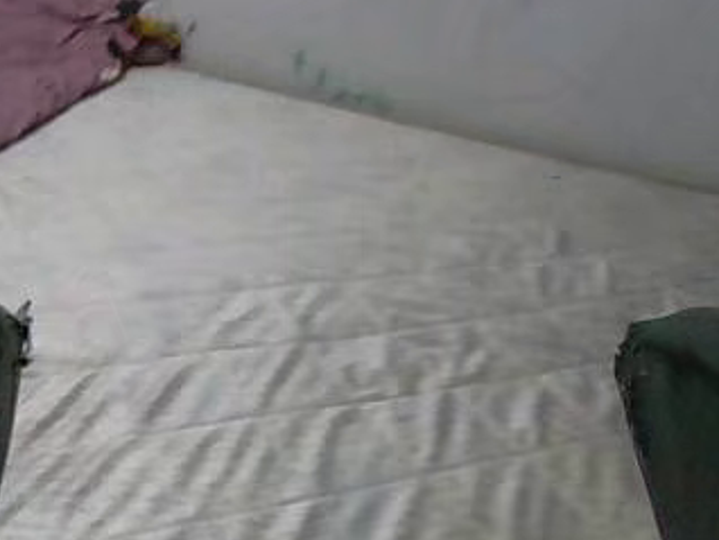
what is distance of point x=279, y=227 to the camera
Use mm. about 998 mm
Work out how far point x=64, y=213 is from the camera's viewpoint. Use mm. about 942 mm
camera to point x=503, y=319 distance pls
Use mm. about 914 mm
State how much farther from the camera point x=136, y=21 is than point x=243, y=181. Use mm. about 267 mm
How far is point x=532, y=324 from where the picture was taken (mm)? about 916 mm
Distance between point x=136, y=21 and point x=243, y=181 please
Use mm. about 424 mm
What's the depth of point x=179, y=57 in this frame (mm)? about 1424 mm
